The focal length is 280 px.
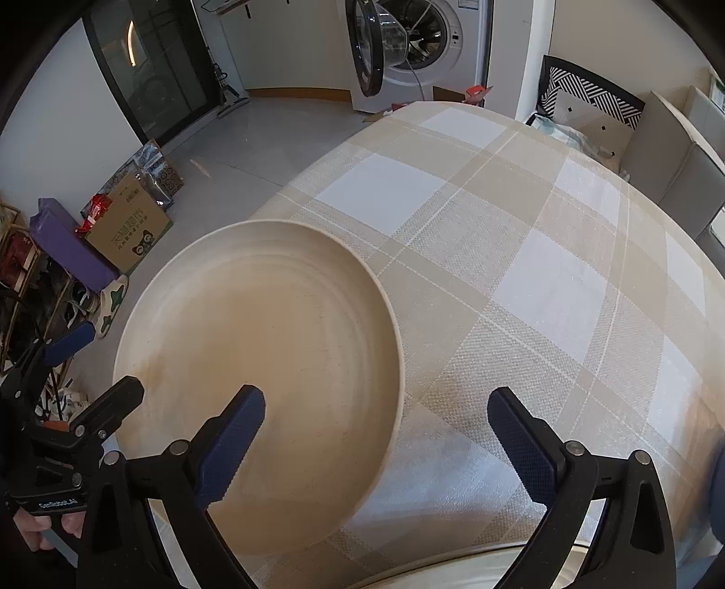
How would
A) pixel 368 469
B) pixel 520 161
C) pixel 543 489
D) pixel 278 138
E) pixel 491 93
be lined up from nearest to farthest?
pixel 543 489
pixel 368 469
pixel 520 161
pixel 491 93
pixel 278 138

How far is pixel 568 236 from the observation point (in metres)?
0.17

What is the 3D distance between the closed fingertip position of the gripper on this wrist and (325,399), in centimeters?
3.0

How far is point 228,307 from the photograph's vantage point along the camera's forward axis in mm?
165

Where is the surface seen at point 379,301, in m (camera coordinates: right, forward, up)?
(0.002, 0.130, 0.005)

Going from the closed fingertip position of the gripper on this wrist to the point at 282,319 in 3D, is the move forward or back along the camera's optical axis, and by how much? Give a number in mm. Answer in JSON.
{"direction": "forward", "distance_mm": 29}

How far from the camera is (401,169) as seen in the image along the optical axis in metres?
0.21

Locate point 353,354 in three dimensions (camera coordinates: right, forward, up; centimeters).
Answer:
(-1.2, 14.6, -2.2)

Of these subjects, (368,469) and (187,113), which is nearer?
(368,469)

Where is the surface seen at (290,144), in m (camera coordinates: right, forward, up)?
(-0.383, 1.046, 0.758)

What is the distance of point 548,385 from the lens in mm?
129

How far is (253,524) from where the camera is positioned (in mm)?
103

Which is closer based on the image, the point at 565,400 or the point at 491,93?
the point at 565,400

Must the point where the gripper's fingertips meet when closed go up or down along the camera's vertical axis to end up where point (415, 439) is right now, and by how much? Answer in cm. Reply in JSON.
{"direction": "down", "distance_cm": 2.6}

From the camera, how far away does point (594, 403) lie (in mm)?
119

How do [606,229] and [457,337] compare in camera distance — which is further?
[606,229]

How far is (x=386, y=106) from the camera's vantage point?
3.183 feet

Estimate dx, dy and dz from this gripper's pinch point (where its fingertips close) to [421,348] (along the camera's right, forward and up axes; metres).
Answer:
(0.024, 0.017, 0.018)

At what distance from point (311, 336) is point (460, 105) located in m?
0.33

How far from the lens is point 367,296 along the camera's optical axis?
0.452 feet

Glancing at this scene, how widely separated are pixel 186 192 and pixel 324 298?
1.35 metres

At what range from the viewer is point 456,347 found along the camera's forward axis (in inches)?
5.67

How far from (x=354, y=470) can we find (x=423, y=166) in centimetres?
22.5

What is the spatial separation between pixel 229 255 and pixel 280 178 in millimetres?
937

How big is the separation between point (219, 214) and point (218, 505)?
41.27 inches

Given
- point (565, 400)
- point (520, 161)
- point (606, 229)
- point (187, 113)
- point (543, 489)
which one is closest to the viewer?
point (543, 489)

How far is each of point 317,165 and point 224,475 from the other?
243 millimetres
